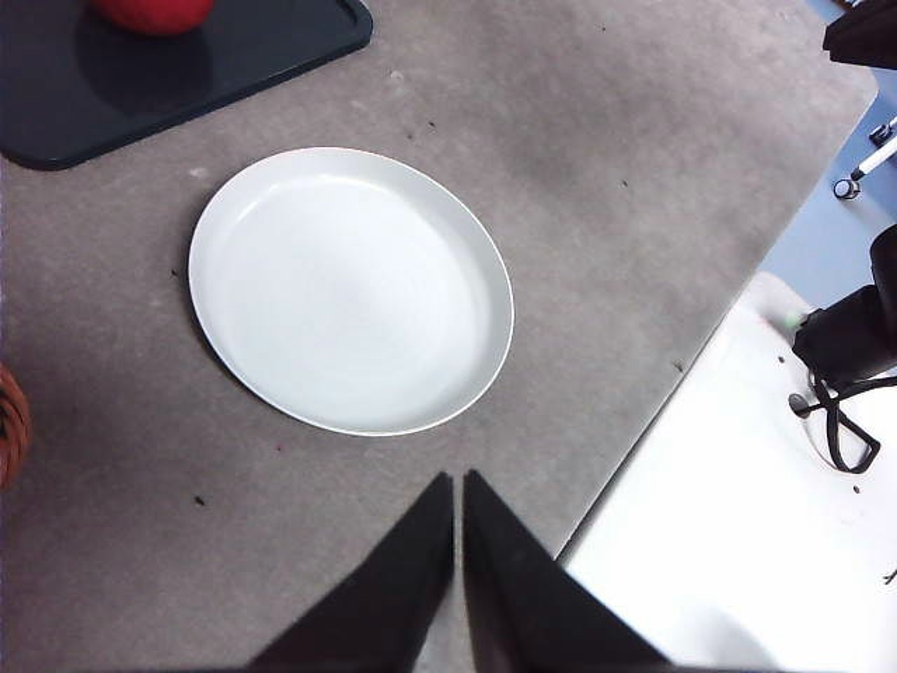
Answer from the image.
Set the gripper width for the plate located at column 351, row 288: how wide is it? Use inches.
7.4in
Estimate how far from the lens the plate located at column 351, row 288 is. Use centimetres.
37.5cm
